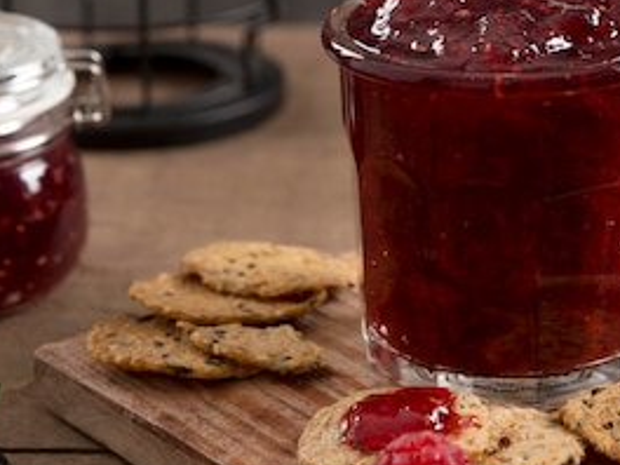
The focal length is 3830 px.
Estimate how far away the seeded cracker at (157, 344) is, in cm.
86.8
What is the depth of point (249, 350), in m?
0.864
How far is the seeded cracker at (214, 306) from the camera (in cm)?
88.8
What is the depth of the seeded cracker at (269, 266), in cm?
90.5
